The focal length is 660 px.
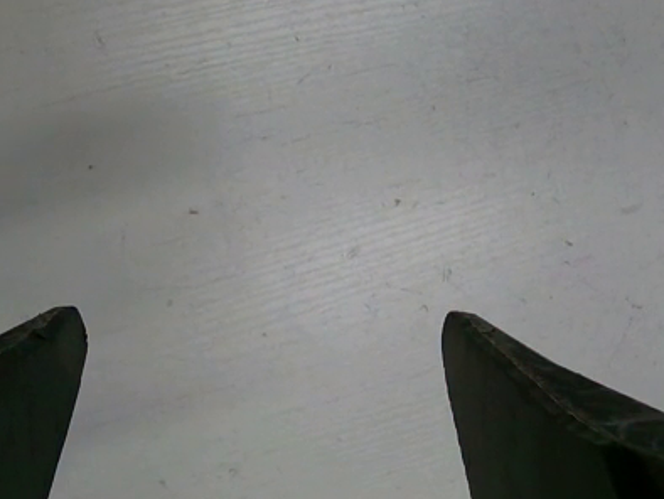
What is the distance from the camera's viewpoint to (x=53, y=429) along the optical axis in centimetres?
12.8

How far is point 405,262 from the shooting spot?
1.057ft

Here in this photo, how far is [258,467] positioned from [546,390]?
25.6 centimetres

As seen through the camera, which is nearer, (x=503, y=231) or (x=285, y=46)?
(x=285, y=46)

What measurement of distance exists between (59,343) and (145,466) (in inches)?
8.01

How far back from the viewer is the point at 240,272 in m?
0.303

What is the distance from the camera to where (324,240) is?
309mm

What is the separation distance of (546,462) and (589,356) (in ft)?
0.952

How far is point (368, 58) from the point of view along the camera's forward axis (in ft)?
0.967

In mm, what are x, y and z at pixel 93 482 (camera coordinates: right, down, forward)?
(-115, 112, 310)

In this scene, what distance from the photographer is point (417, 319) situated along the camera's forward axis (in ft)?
1.086

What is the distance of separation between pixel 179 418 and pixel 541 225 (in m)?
0.201

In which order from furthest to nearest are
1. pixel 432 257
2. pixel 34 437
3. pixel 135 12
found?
pixel 432 257, pixel 135 12, pixel 34 437

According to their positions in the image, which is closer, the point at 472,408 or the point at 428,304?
the point at 472,408

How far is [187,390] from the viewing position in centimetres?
31.0

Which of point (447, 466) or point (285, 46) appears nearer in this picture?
point (285, 46)

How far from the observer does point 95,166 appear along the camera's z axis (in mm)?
276

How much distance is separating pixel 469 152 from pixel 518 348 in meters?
0.210

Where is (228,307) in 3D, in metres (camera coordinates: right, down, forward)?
(-0.048, 0.027, 0.306)

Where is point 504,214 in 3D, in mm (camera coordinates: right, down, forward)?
(84, -17, 330)

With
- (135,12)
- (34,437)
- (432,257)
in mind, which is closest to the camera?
(34,437)

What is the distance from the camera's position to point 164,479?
1.043 feet
